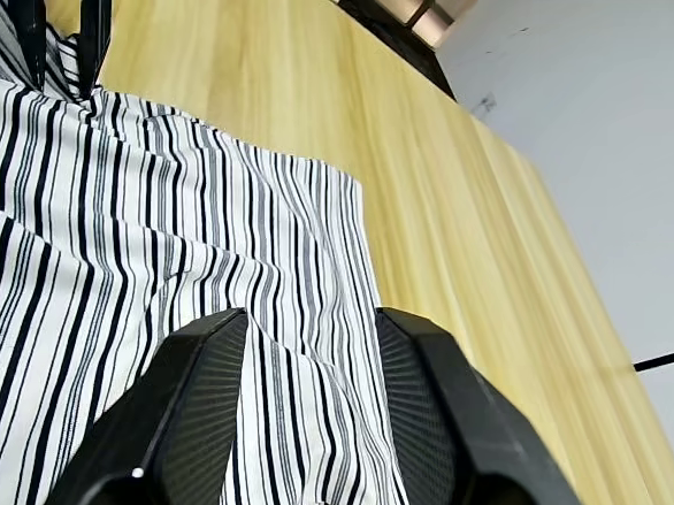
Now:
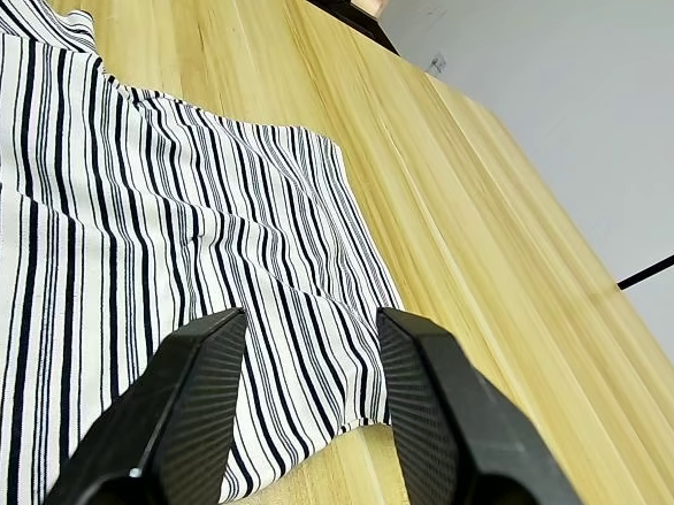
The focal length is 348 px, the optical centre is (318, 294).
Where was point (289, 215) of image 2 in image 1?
[291, 256]
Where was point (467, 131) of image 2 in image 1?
[503, 180]
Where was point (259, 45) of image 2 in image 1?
[300, 67]
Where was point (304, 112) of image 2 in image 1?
[333, 142]
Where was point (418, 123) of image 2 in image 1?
[452, 167]
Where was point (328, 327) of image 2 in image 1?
[304, 392]
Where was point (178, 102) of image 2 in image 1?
[195, 122]
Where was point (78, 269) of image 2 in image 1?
[44, 298]
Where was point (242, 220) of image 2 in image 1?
[237, 257]
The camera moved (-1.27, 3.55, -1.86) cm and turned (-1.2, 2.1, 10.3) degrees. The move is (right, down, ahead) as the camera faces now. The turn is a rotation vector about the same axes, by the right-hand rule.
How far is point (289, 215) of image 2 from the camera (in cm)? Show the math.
Same point in image 1: (291, 256)
Lens distortion: small
Corrected for the turn = (291, 256) rotated by (1.2, -2.1, -10.3) degrees = (271, 255)
Parallax in y = 255 - 215 = 40 px
Pixels from centre = 255 - 294 = -39 px
Depth = (focal length * move down - pixels from centre * move ahead) / parallax = (348 * 3.55 - (-39) * (-1.86)) / 40 = (1235.4 - 72.54) / 40 = 1162.86 / 40 = 29.1 cm
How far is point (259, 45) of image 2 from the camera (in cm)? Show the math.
Same point in image 1: (300, 67)
Lens distortion: small
Corrected for the turn = (300, 67) rotated by (1.2, -2.1, -10.3) degrees = (245, 64)
Parallax in y = 64 - 45 = 19 px
Pixels from centre = 64 - 294 = -230 px
Depth = (focal length * move down - pixels from centre * move ahead) / parallax = (348 * 3.55 - (-230) * (-1.86)) / 19 = (1235.4 - 427.8) / 19 = 807.6 / 19 = 42.5 cm
